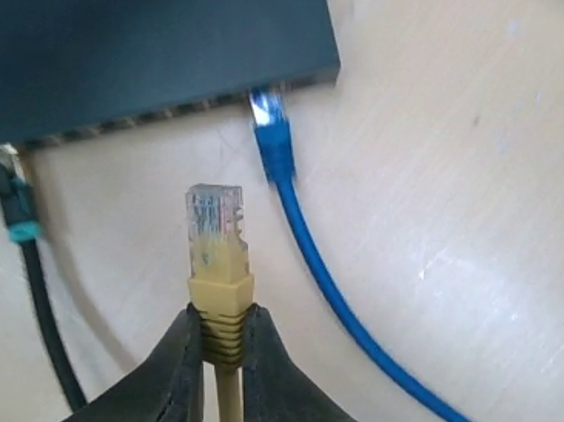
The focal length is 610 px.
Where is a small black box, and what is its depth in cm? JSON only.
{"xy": [65, 5], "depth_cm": 21.5}
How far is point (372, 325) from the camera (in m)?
0.236
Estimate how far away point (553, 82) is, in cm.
23.1
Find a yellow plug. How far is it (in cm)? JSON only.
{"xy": [222, 282], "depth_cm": 13.5}
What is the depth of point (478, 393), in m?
0.234
